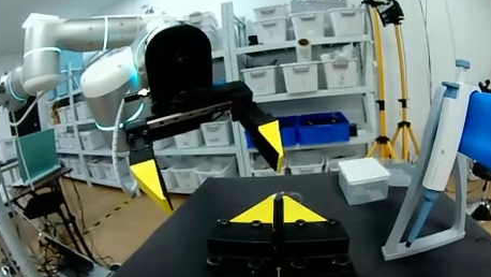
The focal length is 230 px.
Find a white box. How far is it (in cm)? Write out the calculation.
Position in the image: (300, 73)
Endpoints: (285, 78), (317, 76)
Size in pixels = √((317 − 285)² + (78 − 76)²) = 32 px
True size ≈ 24.7 cm
Distance from the camera = focal length × true size ÷ size in pixels = 230 × 24.7 ÷ 32 = 177.5 cm
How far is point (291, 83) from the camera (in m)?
1.739
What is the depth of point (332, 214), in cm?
45.8
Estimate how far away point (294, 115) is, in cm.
238.2
